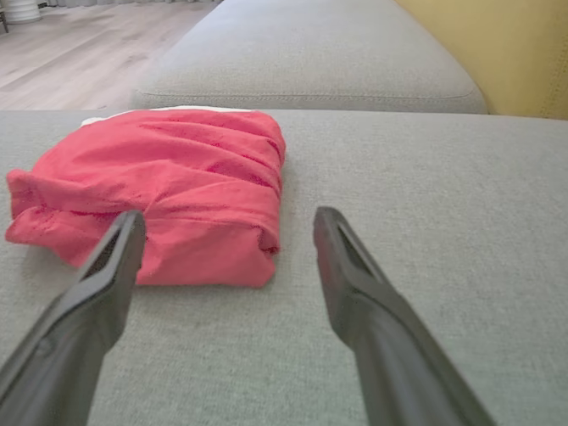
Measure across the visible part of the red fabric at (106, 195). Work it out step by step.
Real span ≈ 15.6 cm
Endpoints: (11, 194), (279, 199)
Span in the image = √((279 - 11)² + (199 - 194)²) = 268 px
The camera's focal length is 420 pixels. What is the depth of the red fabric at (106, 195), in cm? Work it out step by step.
Distance = focal length · real span / span in the image = 420 · 15.6 / 268 = 24.4 cm
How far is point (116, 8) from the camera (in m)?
3.51
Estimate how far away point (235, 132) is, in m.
0.28
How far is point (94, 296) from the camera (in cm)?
7.8
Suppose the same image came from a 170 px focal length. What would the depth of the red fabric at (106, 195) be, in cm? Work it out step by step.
Distance = focal length · real span / span in the image = 170 · 15.6 / 268 = 9.9 cm
